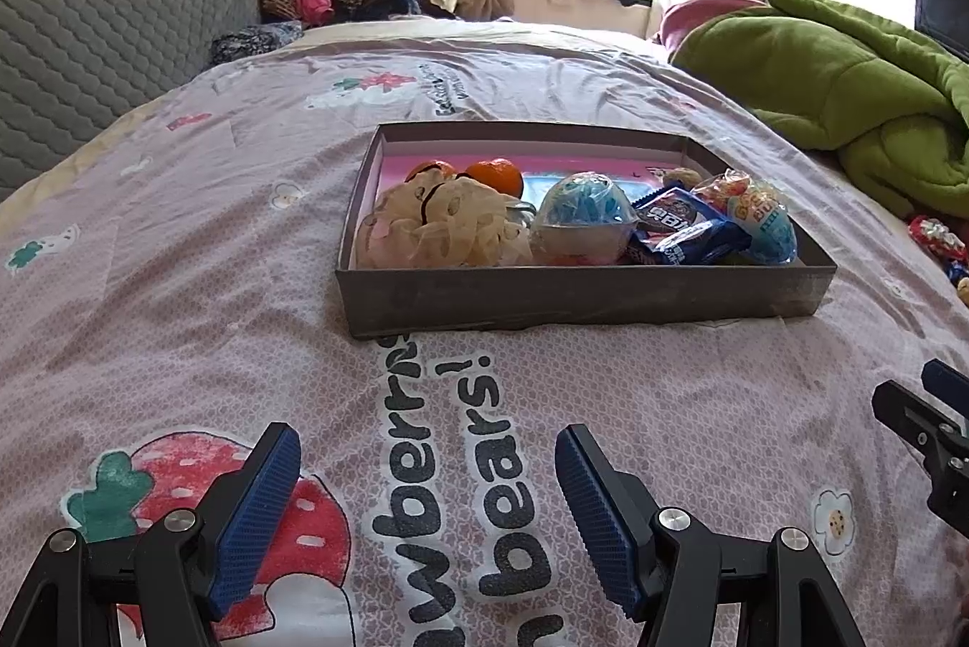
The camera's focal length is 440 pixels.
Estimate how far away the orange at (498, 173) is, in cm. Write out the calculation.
Real size ≈ 3.4 cm
Opposite edges: (476, 162), (523, 186)
Size in pixels = √((523 − 476)² + (186 − 162)²) = 53 px
Distance from the camera = focal length × real size ÷ size in pixels = 440 × 3.4 ÷ 53 = 28.2 cm
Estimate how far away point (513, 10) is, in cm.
226.6
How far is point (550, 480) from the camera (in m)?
0.143
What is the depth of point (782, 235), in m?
0.193
